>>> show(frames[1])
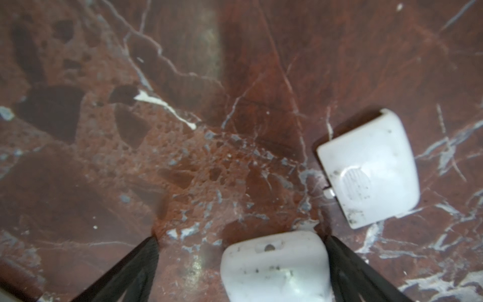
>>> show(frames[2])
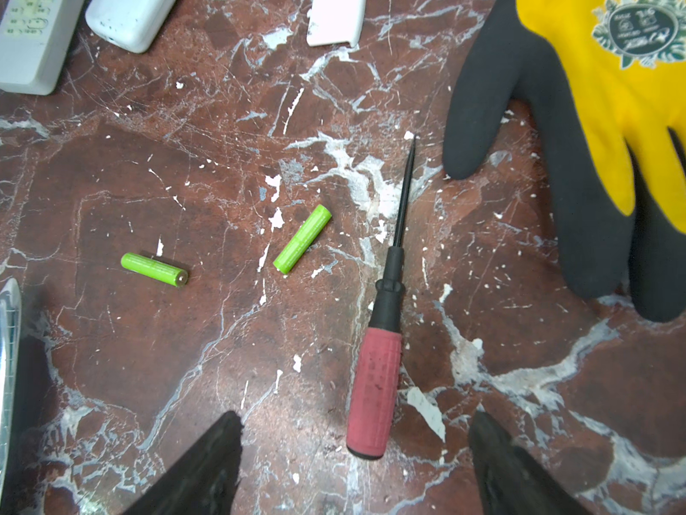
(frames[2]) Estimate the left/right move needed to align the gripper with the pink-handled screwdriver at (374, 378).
Right 1.2 cm.
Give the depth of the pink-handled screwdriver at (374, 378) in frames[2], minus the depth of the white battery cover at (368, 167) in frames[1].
6.3 cm.
